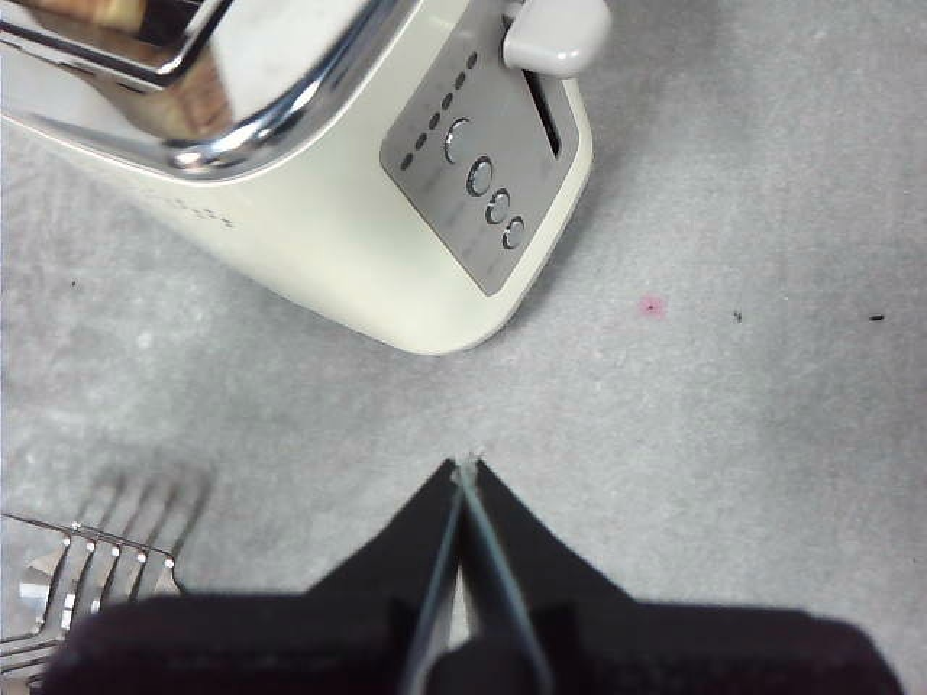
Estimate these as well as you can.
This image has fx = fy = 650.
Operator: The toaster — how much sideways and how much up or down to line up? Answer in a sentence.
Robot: Go 5.4 cm left and 3.8 cm up.
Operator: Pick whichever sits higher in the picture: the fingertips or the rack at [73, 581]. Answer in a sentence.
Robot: In the picture, the fingertips appear higher than the rack at [73, 581].
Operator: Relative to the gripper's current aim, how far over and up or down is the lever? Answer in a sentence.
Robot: Move 2.4 cm right and 8.9 cm up to align with the lever.
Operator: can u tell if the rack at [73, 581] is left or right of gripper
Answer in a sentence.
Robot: I'd say left.
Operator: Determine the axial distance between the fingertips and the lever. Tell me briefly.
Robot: 10.3 cm along the approach axis.
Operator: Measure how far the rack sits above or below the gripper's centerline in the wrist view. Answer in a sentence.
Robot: That's 18.4 cm down, gripper frame.
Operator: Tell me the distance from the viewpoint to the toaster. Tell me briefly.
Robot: Approximately 19.3 cm.
